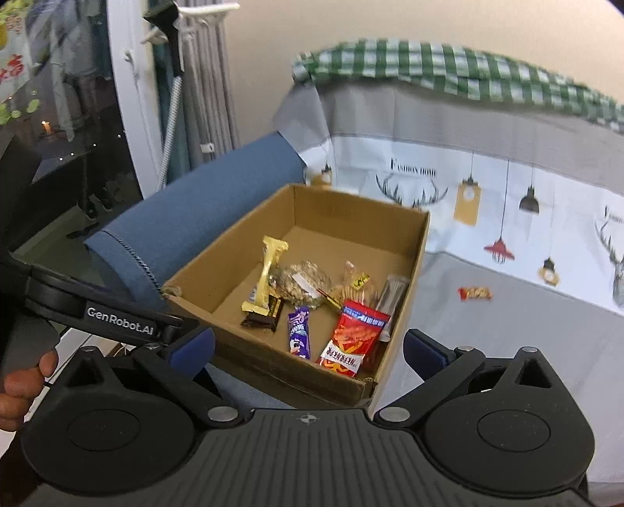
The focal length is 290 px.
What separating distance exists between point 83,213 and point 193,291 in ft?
6.144

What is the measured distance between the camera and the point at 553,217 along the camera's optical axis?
1.664 feet

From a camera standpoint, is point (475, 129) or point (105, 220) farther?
point (105, 220)

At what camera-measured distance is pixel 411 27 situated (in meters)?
0.617

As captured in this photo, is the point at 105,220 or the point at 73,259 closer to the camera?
the point at 73,259

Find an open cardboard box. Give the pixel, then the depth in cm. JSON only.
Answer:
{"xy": [273, 371], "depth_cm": 29.9}

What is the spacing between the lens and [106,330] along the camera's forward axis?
12.0cm

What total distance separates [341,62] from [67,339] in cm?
133.0

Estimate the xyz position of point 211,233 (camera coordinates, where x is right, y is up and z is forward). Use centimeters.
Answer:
(-16.2, 4.7, 46.5)

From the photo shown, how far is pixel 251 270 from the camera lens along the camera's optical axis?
0.510m

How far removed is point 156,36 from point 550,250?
4.095ft

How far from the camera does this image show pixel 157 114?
0.866 m

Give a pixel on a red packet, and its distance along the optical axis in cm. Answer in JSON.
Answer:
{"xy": [353, 337], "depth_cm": 35.7}

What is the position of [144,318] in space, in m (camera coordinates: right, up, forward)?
(-0.092, -0.031, 0.141)

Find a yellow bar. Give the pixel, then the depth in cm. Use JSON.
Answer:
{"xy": [264, 286], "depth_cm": 40.7}

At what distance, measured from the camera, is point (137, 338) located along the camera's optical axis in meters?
0.138

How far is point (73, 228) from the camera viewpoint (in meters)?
1.629

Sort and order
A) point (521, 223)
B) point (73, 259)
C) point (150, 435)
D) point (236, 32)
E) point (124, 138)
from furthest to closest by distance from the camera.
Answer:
point (73, 259)
point (124, 138)
point (236, 32)
point (521, 223)
point (150, 435)

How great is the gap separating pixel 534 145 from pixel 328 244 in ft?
1.890

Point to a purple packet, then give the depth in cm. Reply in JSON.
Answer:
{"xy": [299, 335], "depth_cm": 36.5}

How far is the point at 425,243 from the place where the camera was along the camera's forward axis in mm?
398
